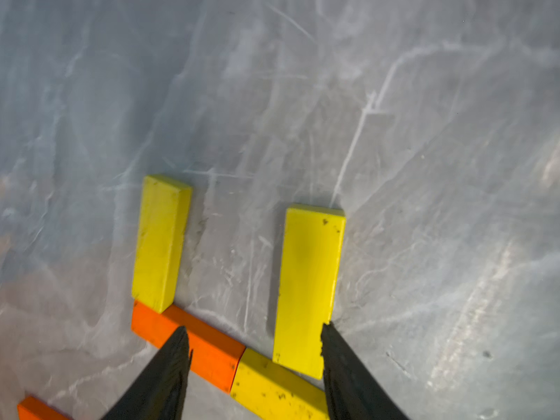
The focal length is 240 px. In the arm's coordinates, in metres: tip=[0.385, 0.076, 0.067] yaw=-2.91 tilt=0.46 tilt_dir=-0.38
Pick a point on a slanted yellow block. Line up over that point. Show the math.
Slanted yellow block: pixel (308, 287)
Going straight down, the gripper lands at: (284, 287)
Gap right in the picture ≈ 0.013 m
Gap up in the picture ≈ 0.003 m
Picture right, in the arm's axes = (cos(yaw), sin(yaw)) = (cos(-2.91), sin(-2.91)) = (-0.973, -0.230)
Picture up, in the arm's axes = (-sin(yaw), cos(yaw)) = (0.230, -0.973)
Move = gap right × picture right + gap up × picture up = 0.013 × (-0.973, -0.230) + 0.003 × (0.230, -0.973) = (-0.012, -0.006) m
Target = tip + move = (0.385, 0.076) + (-0.012, -0.006) = (0.373, 0.070) m
Length of the move = √((-0.012)² + (-0.006)²) = 0.013 m
Already lined up (within 0.02 m)? 0.013 < 0.02, so yes
